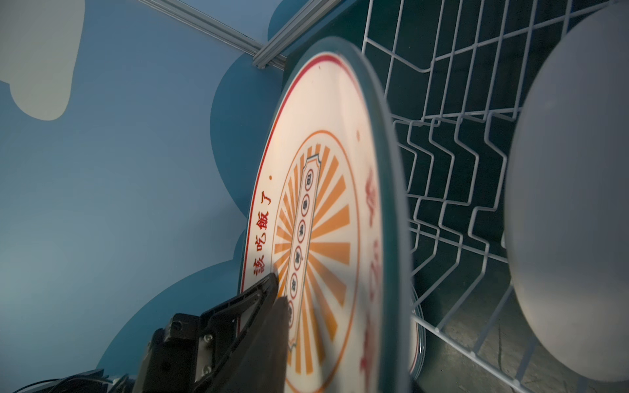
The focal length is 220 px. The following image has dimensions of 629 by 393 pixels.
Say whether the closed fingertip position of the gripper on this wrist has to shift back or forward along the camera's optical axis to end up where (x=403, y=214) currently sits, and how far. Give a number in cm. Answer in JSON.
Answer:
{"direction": "back", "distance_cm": 4.2}

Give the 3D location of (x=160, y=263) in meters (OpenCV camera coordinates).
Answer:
(-0.473, 0.237, 0.664)

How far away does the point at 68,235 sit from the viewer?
54.8 centimetres

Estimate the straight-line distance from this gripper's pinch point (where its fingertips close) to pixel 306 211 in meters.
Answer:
0.050

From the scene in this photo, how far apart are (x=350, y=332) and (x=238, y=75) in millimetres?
831

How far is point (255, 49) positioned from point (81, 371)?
99.9cm

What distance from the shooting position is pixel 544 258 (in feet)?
0.339

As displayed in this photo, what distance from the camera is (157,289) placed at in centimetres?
66.6

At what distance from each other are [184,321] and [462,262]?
29.7cm

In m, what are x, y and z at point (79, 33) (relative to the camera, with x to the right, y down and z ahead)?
(-0.578, -0.330, 0.532)

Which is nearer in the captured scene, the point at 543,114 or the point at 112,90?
the point at 543,114

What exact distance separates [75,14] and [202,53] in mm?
277

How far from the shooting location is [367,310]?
6.1 cm

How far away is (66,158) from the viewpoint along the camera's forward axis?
536 millimetres

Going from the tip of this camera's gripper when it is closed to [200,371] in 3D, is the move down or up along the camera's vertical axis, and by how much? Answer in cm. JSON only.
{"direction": "down", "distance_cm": 6.3}

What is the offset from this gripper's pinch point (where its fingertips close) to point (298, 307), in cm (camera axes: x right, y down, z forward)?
(-0.9, 1.3, 2.3)

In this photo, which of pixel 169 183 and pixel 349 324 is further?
pixel 169 183

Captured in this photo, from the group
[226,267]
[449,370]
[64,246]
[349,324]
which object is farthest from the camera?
[226,267]

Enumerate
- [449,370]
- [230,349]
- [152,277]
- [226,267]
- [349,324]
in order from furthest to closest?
[226,267], [152,277], [449,370], [230,349], [349,324]

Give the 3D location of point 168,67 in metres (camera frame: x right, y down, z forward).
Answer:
(-0.431, -0.305, 0.640)

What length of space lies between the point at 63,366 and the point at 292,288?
85.4 centimetres

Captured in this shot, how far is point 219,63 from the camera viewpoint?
718 millimetres

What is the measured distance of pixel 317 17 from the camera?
1.683 ft

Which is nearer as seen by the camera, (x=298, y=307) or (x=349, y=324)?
(x=349, y=324)

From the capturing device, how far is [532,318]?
0.112m

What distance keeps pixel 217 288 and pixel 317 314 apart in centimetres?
80.8

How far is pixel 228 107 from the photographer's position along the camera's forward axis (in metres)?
0.746
